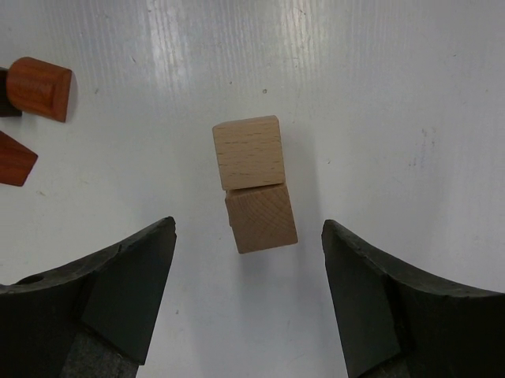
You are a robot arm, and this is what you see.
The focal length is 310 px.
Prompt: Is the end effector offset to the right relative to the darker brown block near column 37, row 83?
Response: yes

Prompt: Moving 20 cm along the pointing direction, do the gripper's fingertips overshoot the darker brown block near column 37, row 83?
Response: yes

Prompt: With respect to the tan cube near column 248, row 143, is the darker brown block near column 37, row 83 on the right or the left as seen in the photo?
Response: left

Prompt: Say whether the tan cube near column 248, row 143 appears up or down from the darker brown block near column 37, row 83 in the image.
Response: down

